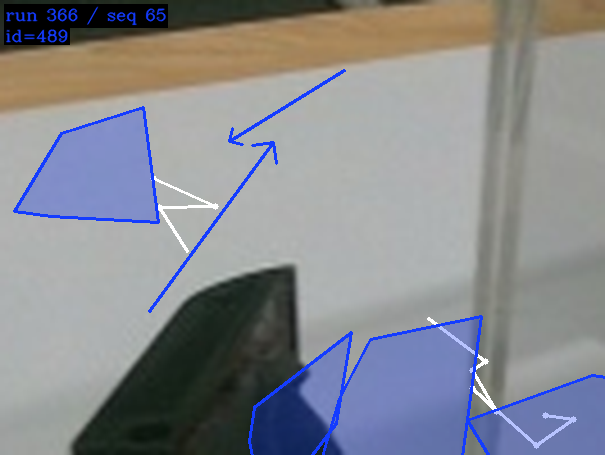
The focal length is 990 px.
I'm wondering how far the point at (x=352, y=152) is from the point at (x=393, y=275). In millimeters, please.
68
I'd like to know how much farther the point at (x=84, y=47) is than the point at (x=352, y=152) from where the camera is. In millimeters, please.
80
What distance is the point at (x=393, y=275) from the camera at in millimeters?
299
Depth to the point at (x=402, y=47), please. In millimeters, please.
460
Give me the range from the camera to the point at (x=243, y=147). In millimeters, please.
349
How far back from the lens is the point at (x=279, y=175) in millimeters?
337
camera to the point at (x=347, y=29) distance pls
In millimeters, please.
468
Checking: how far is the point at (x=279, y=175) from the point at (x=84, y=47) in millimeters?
136
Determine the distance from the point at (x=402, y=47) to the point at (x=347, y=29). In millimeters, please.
27
